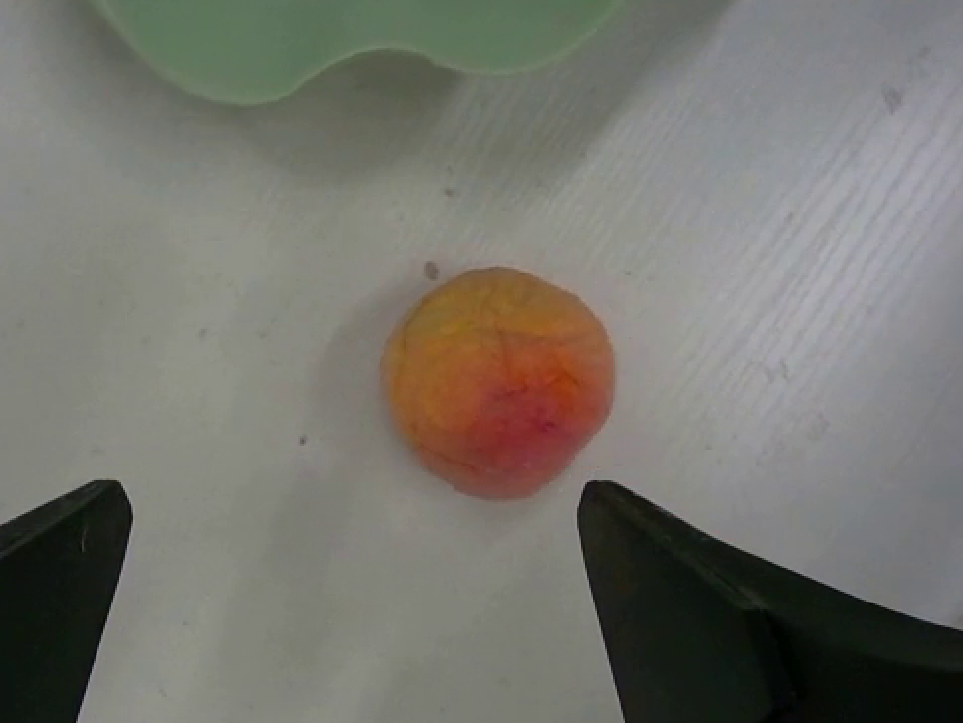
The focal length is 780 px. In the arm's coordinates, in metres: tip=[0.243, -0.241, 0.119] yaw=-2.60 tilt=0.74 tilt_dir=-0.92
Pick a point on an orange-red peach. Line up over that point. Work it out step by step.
Orange-red peach: pixel (498, 371)
Spot straight below the gripper: (394, 416)
Error right in the picture ≈ 0.030 m
Error up in the picture ≈ 0.021 m
Picture right, in the arm's axes = (cos(yaw), sin(yaw)) = (cos(-2.60), sin(-2.60)) = (-0.857, -0.516)
Picture up, in the arm's axes = (-sin(yaw), cos(yaw)) = (0.516, -0.857)
Move = error right · picture right + error up · picture up = 0.030 · (-0.857, -0.516) + 0.021 · (0.516, -0.857) = (-0.015, -0.033) m
New position = tip + move = (0.243, -0.241) + (-0.015, -0.033) = (0.228, -0.274) m
Length of the move = √((-0.015)² + (-0.033)²) = 0.036 m
Lined up before moving (within 0.02 m)? 0.036 ≥ 0.02, so no
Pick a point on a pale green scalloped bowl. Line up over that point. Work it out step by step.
Pale green scalloped bowl: pixel (237, 8)
Spot straight below the gripper: (394, 416)
Error right in the picture ≈ -0.037 m
Error up in the picture ≈ 0.112 m
Picture right, in the arm's axes = (cos(yaw), sin(yaw)) = (cos(-2.60), sin(-2.60)) = (-0.857, -0.516)
Picture up, in the arm's axes = (-sin(yaw), cos(yaw)) = (0.516, -0.857)
Move = error right · picture right + error up · picture up = -0.037 · (-0.857, -0.516) + 0.112 · (0.516, -0.857) = (0.090, -0.077) m
New position = tip + move = (0.243, -0.241) + (0.090, -0.077) = (0.333, -0.318) m
Length of the move = √(0.090² + (-0.077)²) = 0.118 m
Lined up before moving (within 0.02 m)? 0.118 ≥ 0.02, so no
